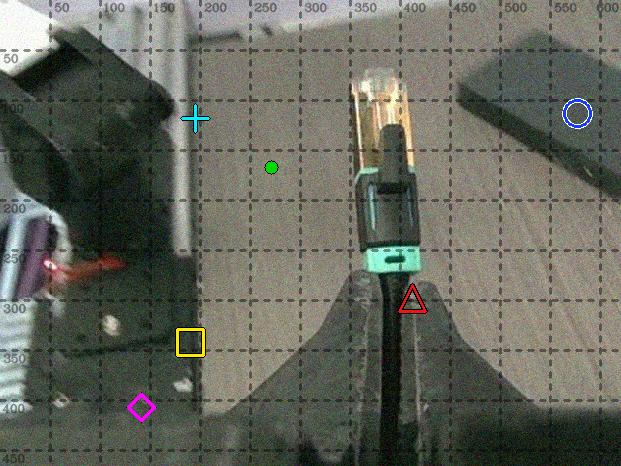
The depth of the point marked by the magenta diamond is 43.6 cm.
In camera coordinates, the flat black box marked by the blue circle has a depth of 51.1 cm.
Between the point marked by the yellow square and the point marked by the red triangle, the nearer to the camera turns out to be the point marked by the red triangle.
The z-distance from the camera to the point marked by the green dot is 55.8 cm.
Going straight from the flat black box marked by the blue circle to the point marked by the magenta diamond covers 36.0 cm.
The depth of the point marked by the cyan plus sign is 61.2 cm.
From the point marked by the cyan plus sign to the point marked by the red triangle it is 51.1 cm.
